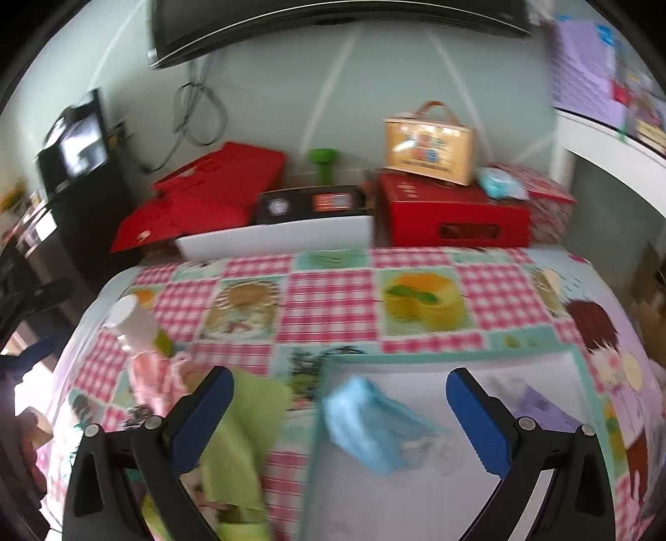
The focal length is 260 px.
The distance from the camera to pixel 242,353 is 28.6cm.
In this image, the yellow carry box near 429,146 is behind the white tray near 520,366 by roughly 24.8cm.
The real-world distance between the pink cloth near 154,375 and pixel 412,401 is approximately 26.0cm.
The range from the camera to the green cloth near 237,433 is 18.2cm.
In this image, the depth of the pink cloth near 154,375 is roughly 20.4cm.
